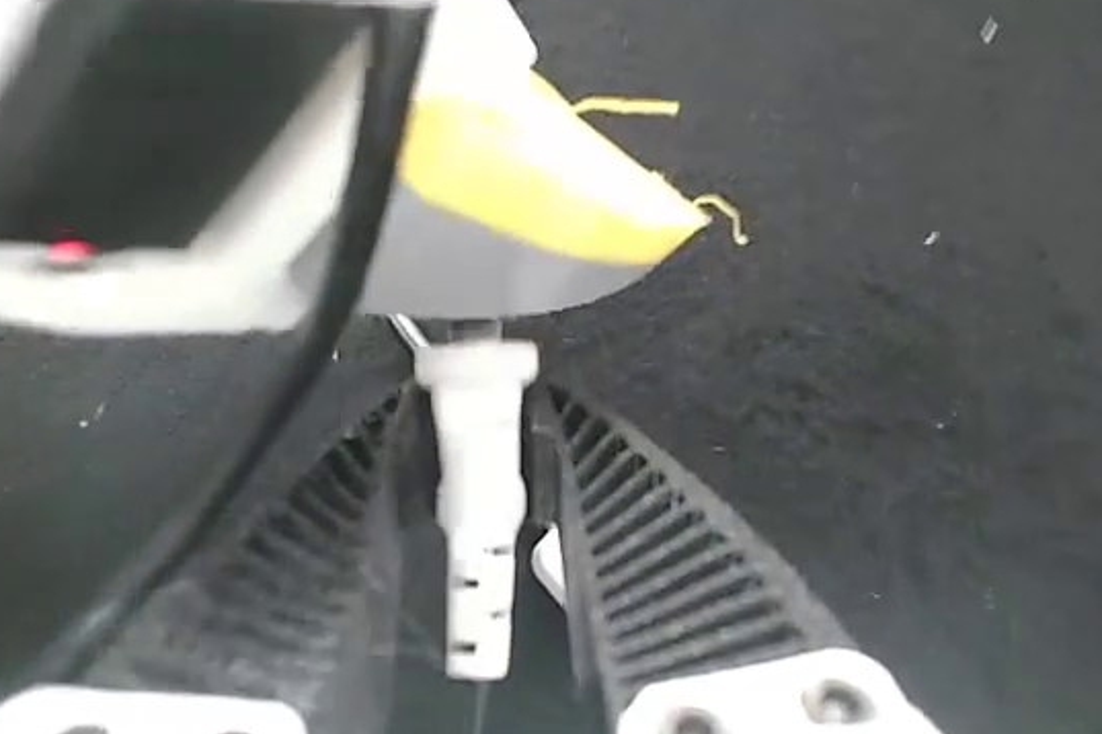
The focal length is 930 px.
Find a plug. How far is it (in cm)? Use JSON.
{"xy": [475, 523], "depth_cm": 11.7}
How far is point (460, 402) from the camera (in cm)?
11.7
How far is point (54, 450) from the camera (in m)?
0.183
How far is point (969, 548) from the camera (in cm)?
19.8
